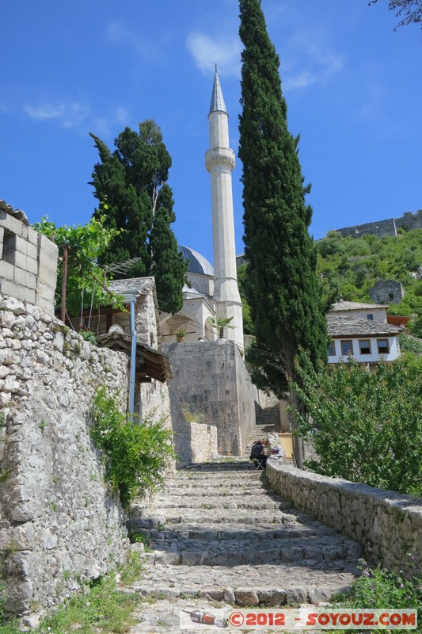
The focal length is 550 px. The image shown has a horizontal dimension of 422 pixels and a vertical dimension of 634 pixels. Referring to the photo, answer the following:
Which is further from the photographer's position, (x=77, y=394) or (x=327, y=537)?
(x=327, y=537)

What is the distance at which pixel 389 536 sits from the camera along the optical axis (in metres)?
5.97

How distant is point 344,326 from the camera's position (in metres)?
33.6

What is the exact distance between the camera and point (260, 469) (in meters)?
15.9

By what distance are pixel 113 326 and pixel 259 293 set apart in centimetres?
542

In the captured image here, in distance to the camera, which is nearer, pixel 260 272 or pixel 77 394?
pixel 77 394

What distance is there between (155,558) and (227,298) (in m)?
25.8

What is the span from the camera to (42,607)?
4930mm

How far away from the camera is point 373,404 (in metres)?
10.5

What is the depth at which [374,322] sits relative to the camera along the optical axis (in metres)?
34.1

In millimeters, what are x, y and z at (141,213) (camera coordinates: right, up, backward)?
(-2930, 4344, -22953)

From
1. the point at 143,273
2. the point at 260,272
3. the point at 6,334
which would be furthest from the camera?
the point at 143,273

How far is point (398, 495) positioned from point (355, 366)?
5.49 m

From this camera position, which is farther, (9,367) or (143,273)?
(143,273)

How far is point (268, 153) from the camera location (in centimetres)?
1753

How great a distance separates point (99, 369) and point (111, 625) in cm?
329

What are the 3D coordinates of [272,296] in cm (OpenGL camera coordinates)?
(187, 61, -1653)

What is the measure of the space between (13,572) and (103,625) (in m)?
1.00

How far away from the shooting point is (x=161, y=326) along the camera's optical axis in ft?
95.9

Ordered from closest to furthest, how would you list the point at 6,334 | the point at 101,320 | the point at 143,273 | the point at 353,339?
1. the point at 6,334
2. the point at 101,320
3. the point at 143,273
4. the point at 353,339

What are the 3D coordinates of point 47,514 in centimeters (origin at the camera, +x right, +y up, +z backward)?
(-160, -194, -535)

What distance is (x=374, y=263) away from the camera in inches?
2569

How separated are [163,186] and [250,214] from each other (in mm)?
9305
